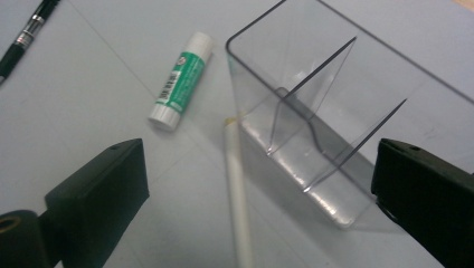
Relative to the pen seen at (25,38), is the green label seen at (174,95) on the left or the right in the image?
right
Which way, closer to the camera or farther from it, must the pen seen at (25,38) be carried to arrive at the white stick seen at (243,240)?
closer
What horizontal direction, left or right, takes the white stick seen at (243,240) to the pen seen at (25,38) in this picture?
left
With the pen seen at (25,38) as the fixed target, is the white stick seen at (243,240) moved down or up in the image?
up
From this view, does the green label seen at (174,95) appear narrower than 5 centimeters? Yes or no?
yes
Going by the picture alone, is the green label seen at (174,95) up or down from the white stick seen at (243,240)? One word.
up
